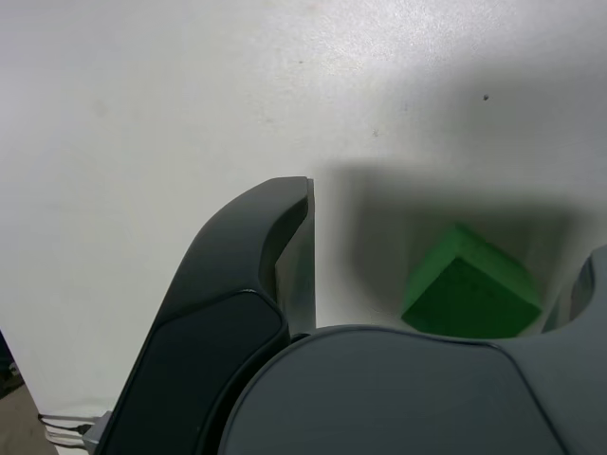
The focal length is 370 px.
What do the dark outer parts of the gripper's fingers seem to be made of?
Hard plastic
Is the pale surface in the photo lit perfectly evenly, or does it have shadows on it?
It has soft shadows
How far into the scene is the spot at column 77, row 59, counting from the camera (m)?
0.219 m
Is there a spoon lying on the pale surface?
No, there is no spoon on the surface.
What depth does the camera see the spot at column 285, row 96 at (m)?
0.183 m
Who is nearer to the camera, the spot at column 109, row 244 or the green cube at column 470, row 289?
the green cube at column 470, row 289
